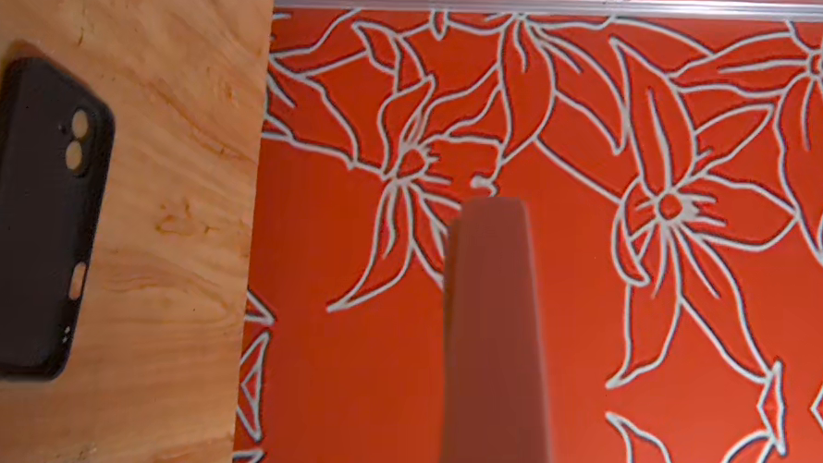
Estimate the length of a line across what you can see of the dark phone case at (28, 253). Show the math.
Physical size ≈ 15.2 cm
Edge pixels: (0, 377), (69, 75)
Size in pixels = √((69 − 0)² + (377 − 75)²) = 310 px
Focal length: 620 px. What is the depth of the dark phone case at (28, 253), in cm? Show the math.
Depth = focal length × physical size / size in pixels = 620 × 15.2 / 310 = 30.4 cm
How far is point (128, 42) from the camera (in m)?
0.41
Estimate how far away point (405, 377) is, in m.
0.69
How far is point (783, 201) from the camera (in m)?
0.71
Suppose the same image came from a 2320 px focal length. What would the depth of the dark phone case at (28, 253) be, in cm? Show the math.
Depth = focal length × physical size / size in pixels = 2320 × 15.2 / 310 = 113.8 cm
